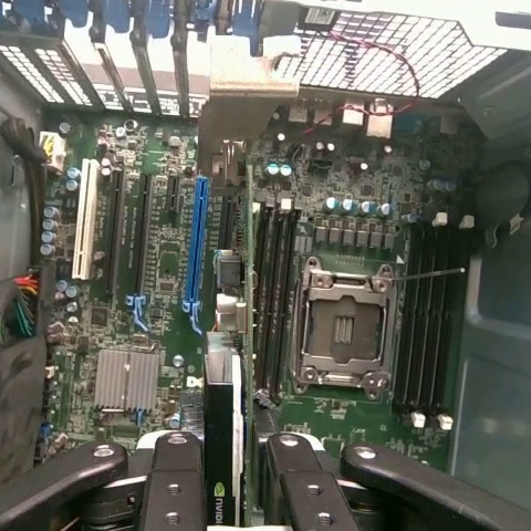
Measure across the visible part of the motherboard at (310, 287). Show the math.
Real size ≈ 30.3 cm
Edge pixels: (58, 281), (463, 291)
Size in pixels = √((463 - 58)² + (291 - 281)²) = 405 px
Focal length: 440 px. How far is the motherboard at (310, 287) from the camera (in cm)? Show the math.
Depth = focal length × real size / size in pixels = 440 × 30.3 / 405 = 32.9 cm
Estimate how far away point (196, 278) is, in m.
0.32
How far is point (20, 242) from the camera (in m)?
0.30
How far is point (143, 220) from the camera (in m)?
0.32
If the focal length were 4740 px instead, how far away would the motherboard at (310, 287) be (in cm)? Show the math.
Depth = focal length × real size / size in pixels = 4740 × 30.3 / 405 = 354.6 cm
